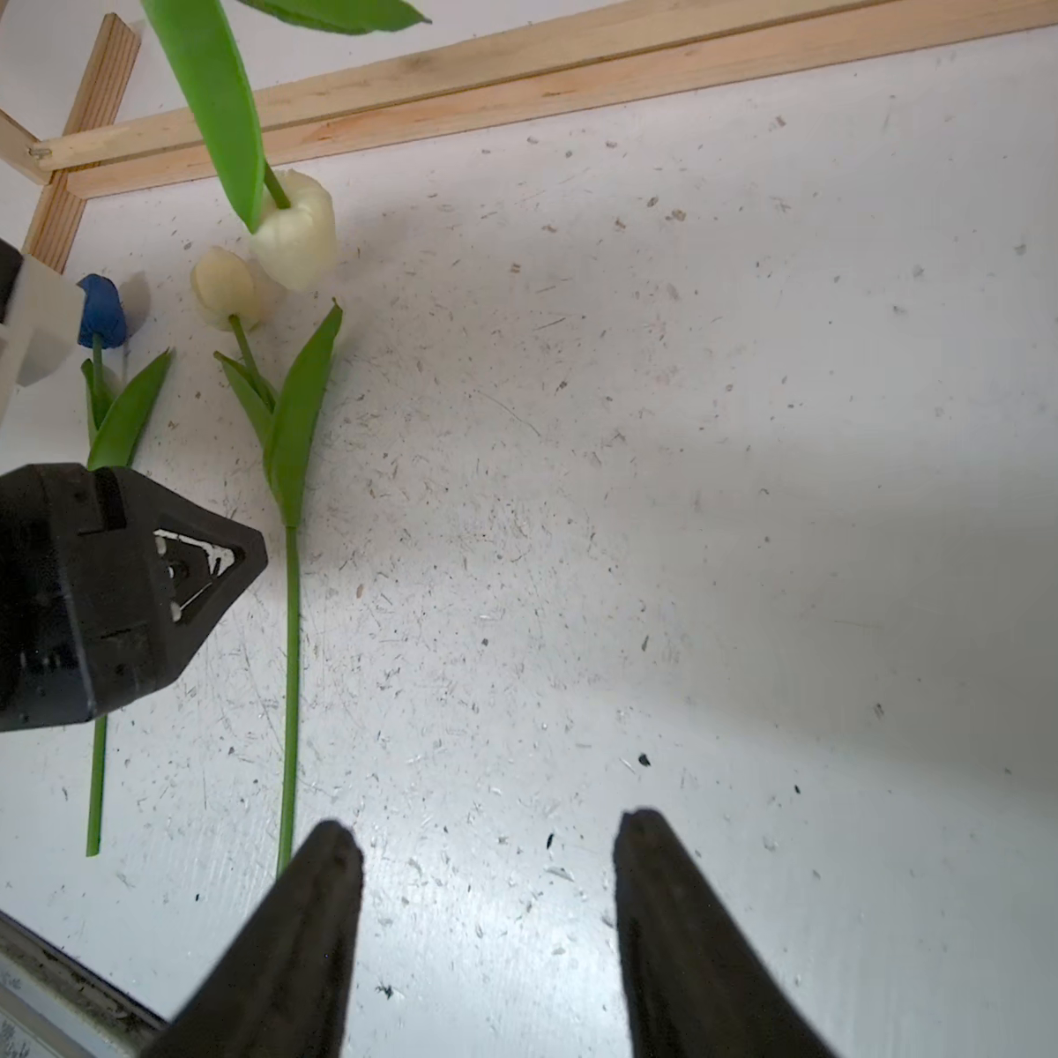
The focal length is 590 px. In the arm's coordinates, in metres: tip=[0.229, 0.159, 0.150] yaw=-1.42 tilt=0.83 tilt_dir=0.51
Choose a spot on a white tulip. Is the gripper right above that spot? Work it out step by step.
White tulip: pixel (224, 284)
Where the gripper would land: (616, 774)
Offset right in the picture ≈ -0.198 m
Offset up in the picture ≈ 0.234 m
Picture right, in the arm's axes = (cos(yaw), sin(yaw)) = (cos(-1.42), sin(-1.42)) = (0.150, -0.989)
Picture up, in the arm's axes = (-sin(yaw), cos(yaw)) = (0.989, 0.150)
Move = offset right × picture right + offset up × picture up = -0.198 × (0.150, -0.989) + 0.234 × (0.989, 0.150) = (0.202, 0.231) m
Target = tip + move = (0.229, 0.159) + (0.202, 0.231) = (0.431, 0.390) m
Length of the move = √(0.202² + 0.231²) = 0.307 m
Lined up (within 0.02 m)? 0.307 ≥ 0.02, so no
